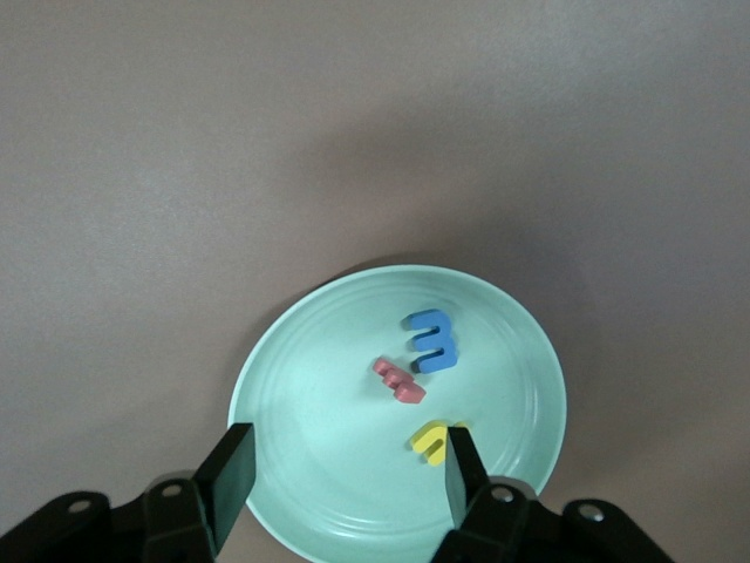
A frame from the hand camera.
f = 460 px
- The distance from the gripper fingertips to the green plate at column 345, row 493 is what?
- 0.15 meters
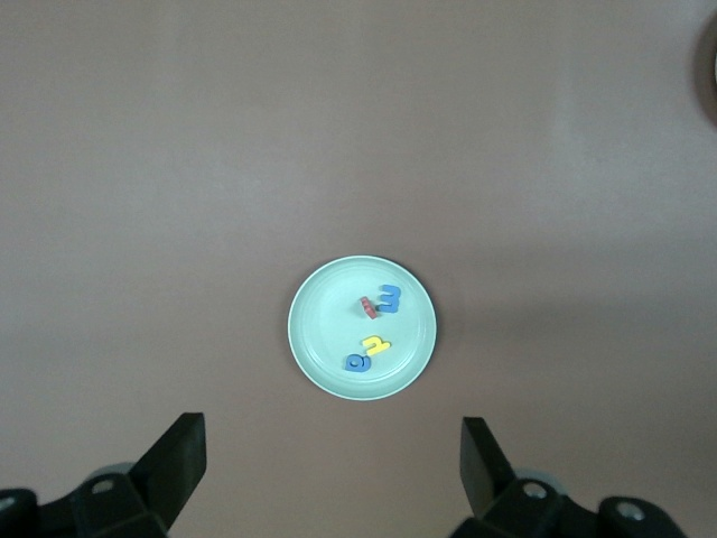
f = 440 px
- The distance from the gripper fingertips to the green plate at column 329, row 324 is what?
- 0.45 meters
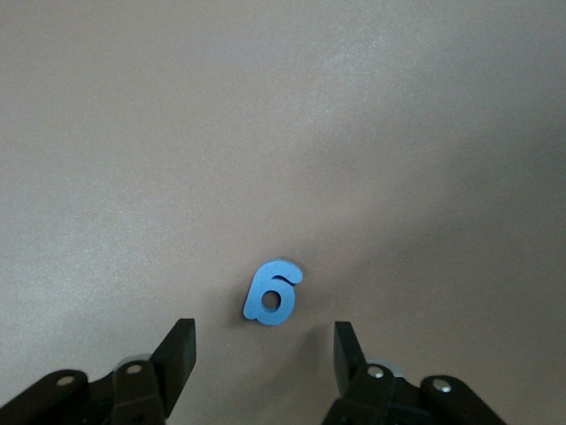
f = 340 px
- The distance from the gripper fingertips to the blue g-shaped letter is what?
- 0.03 meters
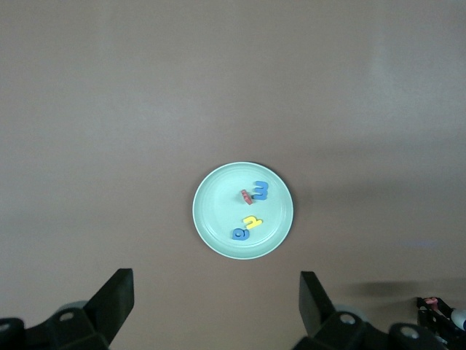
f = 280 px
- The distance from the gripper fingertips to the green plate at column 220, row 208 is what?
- 0.42 meters
